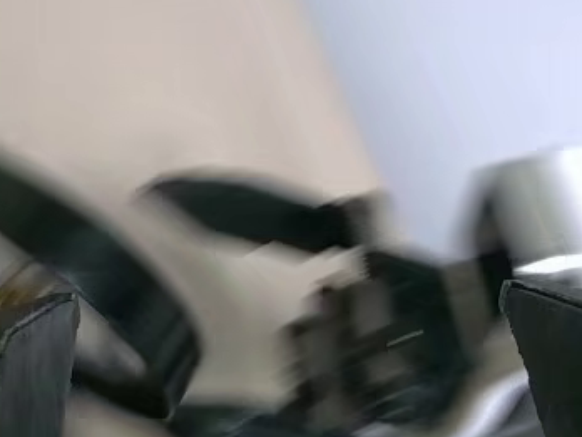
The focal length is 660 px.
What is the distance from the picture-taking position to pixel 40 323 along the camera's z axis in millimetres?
85

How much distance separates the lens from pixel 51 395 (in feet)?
0.293

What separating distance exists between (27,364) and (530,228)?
0.133 m

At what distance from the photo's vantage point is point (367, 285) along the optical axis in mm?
217

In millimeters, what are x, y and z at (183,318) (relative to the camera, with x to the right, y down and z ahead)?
(-28, 26, 171)

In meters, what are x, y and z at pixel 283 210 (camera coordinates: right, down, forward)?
(-0.003, -0.003, 0.245)

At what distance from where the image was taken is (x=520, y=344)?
10.9 centimetres

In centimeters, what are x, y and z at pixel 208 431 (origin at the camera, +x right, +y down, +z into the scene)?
(-2.1, 5.4, 16.6)

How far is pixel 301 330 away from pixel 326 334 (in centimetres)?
1.5

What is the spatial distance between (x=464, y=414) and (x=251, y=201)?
0.328ft

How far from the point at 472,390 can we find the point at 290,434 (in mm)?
61

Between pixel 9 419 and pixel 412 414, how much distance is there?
15.7 centimetres

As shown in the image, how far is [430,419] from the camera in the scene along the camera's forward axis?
21.2 cm

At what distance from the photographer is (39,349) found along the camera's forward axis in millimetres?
84

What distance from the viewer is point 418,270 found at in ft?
0.723

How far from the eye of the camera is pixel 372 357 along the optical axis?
20.5 cm

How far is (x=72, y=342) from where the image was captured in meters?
0.101
